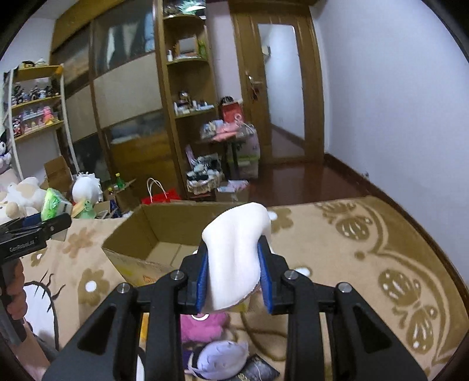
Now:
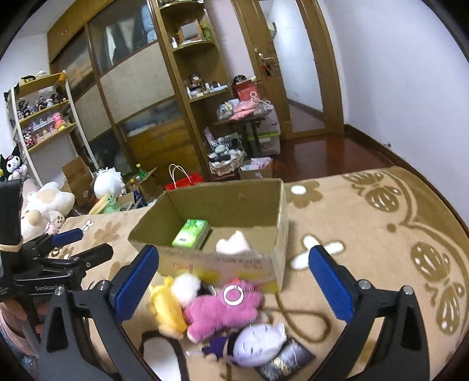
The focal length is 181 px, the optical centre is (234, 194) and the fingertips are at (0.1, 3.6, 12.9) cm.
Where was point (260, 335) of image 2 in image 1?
[223, 350]
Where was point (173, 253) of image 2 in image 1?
[144, 266]
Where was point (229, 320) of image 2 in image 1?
[194, 334]
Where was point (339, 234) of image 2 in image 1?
[306, 260]
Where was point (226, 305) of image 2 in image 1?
[192, 320]
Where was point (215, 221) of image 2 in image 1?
[186, 239]
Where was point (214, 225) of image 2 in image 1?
[185, 243]
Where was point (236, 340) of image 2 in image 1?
[200, 354]
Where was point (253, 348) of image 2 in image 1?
[217, 362]
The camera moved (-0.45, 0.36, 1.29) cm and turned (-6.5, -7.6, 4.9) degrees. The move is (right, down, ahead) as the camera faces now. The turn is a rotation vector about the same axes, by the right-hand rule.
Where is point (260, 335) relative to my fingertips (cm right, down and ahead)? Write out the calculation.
In image 1: (223, 350)
Lens distortion: too large to triangulate
Depth ≈ 14.2 cm
Right of the camera ≈ 2.6 cm
Down from the camera ≈ 14.3 cm
From the fingertips = (right, down, depth) - fingertips = (2.6, 14.3, 14.2) - (0.1, 3.6, 12.9) = (2.5, 10.7, 1.3) cm
Between the fingers? no
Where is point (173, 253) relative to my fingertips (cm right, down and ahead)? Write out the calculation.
In image 1: (144, 266)
Lens distortion: too large to triangulate
Depth ≈ 22.6 cm
Right of the camera ≈ -8.2 cm
Down from the camera ≈ 7.9 cm
From the fingertips = (right, down, depth) - fingertips = (-8.2, 7.9, 22.6) - (0.1, 3.6, 12.9) = (-8.3, 4.3, 9.7) cm
Between the fingers? no
